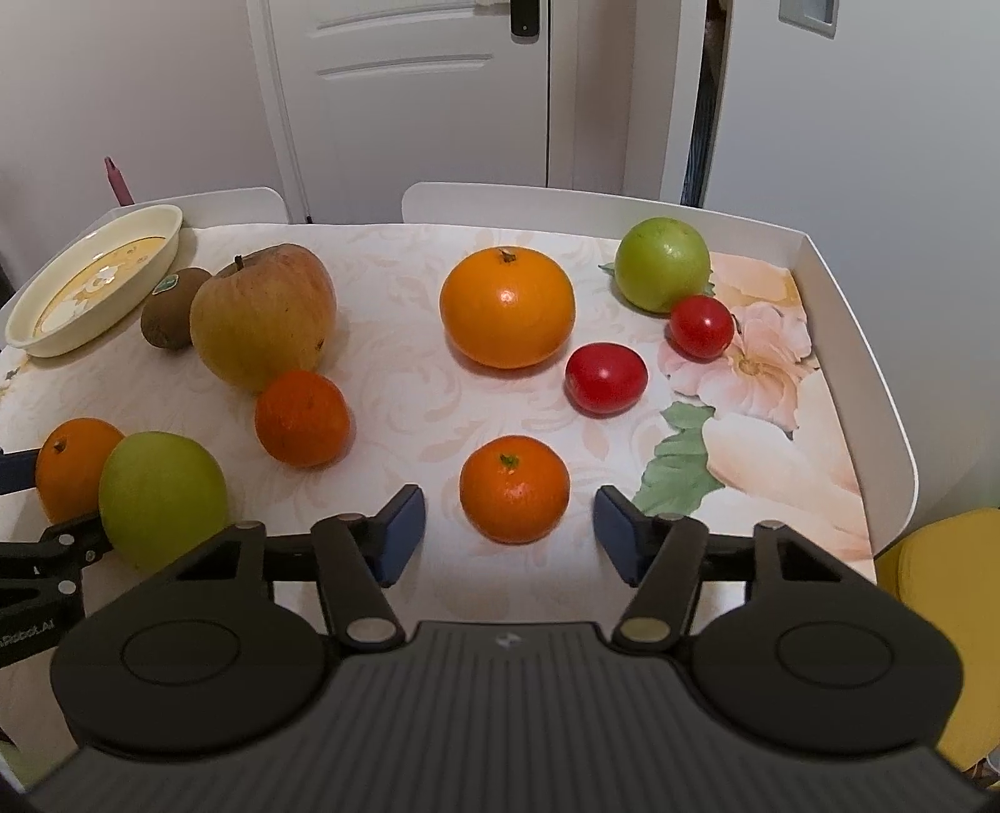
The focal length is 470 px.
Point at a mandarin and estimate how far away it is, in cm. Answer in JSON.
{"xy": [508, 306], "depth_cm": 19.1}
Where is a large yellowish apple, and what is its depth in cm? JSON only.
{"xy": [262, 317], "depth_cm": 17.3}
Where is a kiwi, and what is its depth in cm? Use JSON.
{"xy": [164, 323], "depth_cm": 21.6}
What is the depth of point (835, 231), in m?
0.30
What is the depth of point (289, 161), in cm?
120.8
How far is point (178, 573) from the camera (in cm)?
6.4
